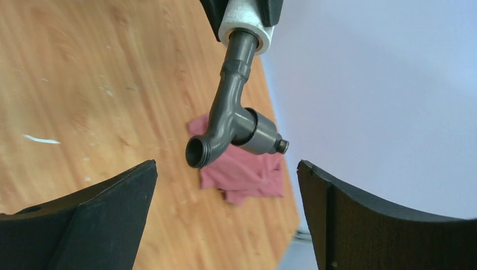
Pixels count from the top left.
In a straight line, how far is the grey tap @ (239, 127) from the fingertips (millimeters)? 26
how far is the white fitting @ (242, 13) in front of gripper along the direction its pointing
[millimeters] 76
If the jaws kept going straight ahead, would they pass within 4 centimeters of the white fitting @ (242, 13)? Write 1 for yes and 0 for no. 0
